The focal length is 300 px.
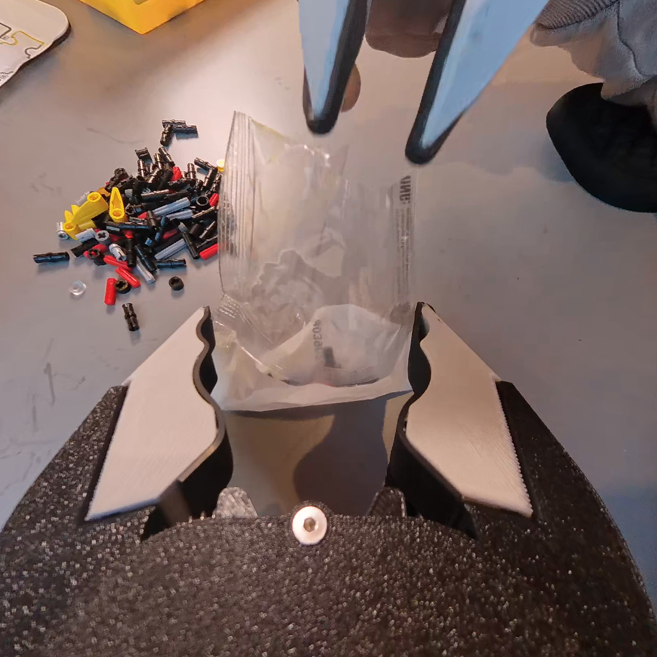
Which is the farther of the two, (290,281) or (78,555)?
(290,281)

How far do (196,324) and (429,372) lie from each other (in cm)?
8.6

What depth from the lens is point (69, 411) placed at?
143 millimetres

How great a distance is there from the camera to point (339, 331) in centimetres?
12.1

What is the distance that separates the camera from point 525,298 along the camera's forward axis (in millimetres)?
199

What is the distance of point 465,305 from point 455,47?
0.490ft

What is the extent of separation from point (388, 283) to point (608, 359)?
0.536ft

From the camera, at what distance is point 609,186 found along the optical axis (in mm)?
232

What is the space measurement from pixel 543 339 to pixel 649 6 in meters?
0.169

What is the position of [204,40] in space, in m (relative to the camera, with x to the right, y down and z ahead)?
(-0.108, -0.251, 0.264)

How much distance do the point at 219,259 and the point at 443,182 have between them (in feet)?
0.622

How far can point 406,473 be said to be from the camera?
0.074m

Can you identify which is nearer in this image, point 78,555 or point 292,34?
point 78,555

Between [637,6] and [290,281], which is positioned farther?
[637,6]

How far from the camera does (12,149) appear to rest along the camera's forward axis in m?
0.198

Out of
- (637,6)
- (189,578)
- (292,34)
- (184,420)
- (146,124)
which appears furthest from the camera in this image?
(292,34)

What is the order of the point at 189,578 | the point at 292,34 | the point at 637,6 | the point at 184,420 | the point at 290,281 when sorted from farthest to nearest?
the point at 292,34 > the point at 637,6 > the point at 290,281 > the point at 184,420 > the point at 189,578

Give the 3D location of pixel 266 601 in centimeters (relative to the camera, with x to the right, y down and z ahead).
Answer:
(-0.9, 4.0, 4.2)

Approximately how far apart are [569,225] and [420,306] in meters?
0.178

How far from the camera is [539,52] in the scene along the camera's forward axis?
1.011 feet

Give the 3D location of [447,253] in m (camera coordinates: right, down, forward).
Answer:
(0.080, -0.051, 0.206)

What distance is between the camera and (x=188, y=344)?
10.2 centimetres

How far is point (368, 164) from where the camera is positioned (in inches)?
9.02
